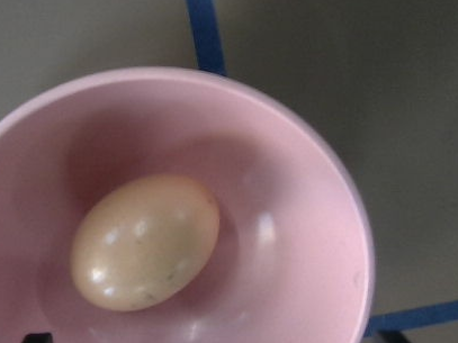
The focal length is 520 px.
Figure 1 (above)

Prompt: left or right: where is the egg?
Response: left

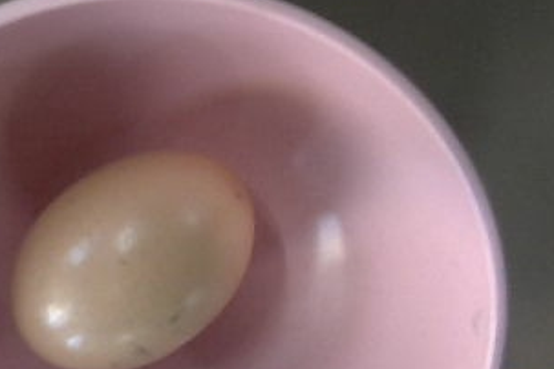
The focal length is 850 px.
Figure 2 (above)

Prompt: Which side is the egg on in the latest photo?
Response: left

